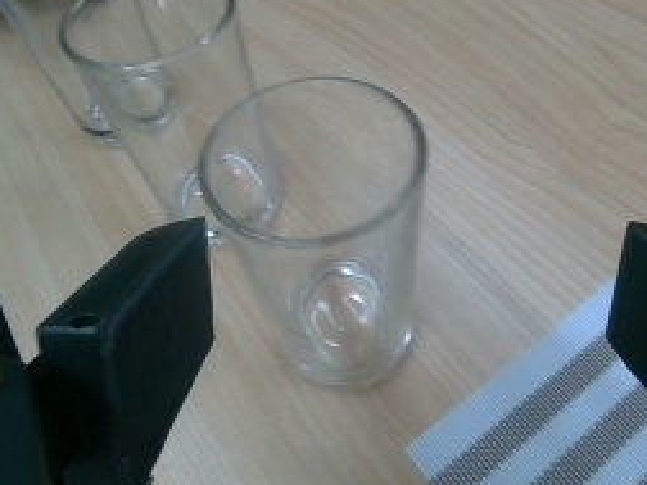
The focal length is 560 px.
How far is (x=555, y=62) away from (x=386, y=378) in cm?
21.8

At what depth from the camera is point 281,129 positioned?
0.18 meters

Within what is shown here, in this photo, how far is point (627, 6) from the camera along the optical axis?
1.130 ft

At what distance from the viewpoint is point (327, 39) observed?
35.6 cm

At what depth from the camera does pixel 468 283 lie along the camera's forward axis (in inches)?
9.72

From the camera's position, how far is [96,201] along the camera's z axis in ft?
0.99

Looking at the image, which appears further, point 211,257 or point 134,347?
point 211,257

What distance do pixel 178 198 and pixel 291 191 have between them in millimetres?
71

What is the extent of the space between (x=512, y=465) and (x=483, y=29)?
10.32 inches

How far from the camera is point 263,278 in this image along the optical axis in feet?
0.52

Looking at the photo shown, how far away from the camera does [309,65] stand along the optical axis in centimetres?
34.4

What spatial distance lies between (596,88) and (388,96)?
8.03 inches

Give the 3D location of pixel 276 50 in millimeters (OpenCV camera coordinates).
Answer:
(-30, -124, 356)

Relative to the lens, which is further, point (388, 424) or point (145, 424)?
point (388, 424)

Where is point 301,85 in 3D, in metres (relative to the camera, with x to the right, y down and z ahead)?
(-0.006, -0.047, 0.167)

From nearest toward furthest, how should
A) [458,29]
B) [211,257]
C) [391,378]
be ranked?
[391,378]
[211,257]
[458,29]

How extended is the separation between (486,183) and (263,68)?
15.9 centimetres

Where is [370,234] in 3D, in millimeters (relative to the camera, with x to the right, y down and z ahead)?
(12, -2, 139)

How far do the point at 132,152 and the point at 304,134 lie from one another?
0.279 ft

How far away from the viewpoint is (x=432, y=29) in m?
0.35

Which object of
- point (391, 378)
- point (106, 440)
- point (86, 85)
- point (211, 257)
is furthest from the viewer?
point (211, 257)

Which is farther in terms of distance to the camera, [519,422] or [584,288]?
[584,288]

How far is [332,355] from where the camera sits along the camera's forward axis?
20.0 centimetres
